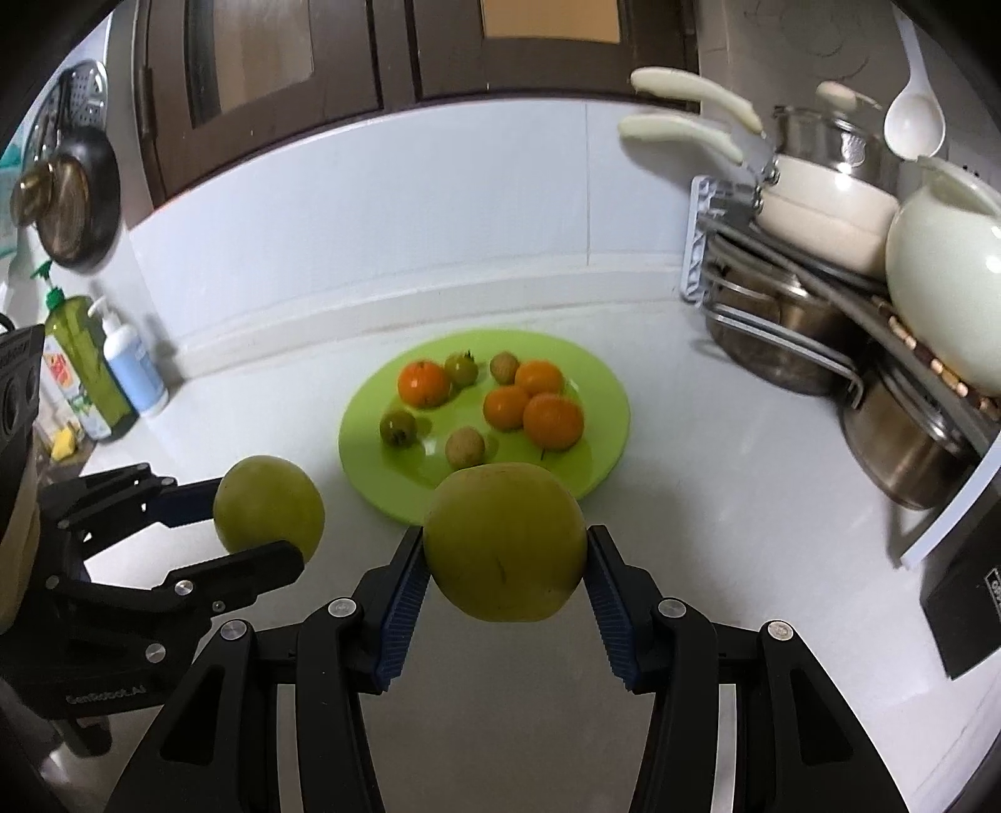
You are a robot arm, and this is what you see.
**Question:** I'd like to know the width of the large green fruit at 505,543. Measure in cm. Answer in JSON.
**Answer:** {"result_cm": 4.5}

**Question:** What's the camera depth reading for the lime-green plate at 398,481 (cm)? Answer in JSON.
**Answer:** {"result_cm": 25.0}

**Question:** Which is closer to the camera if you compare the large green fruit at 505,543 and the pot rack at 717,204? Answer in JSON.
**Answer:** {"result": "large green fruit"}

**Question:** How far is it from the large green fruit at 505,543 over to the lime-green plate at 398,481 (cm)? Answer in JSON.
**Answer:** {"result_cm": 17.3}

